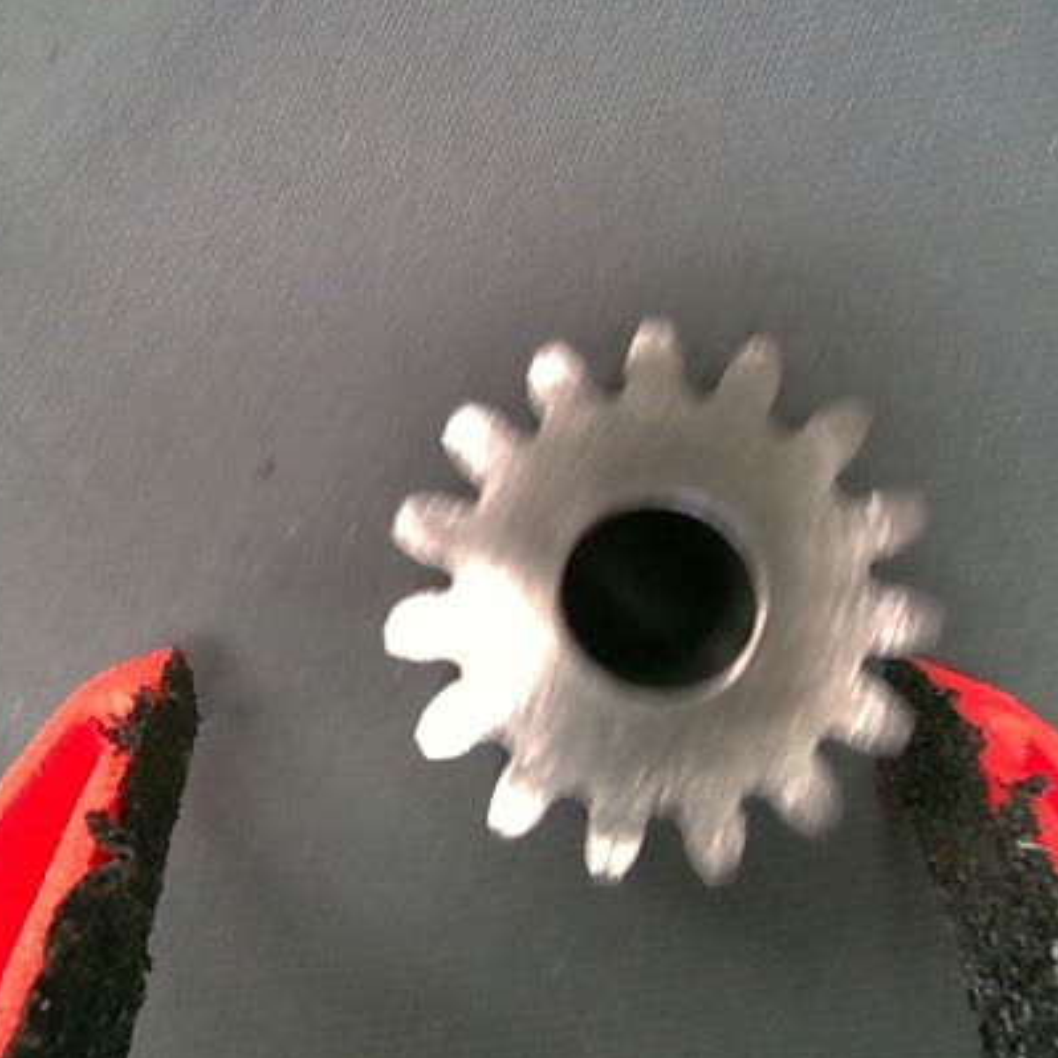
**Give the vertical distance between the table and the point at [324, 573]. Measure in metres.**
0.000 metres.

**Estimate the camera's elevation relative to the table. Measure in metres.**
0.105 metres.

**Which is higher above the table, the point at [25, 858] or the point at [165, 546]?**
The point at [25, 858].

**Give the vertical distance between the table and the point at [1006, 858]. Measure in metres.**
0.025 metres.

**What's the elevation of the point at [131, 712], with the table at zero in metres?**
0.022 metres.

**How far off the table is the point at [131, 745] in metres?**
0.025 metres.

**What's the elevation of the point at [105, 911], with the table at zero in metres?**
0.034 metres.

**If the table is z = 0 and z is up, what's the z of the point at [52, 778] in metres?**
0.031 metres.

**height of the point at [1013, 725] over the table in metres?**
0.020 metres.

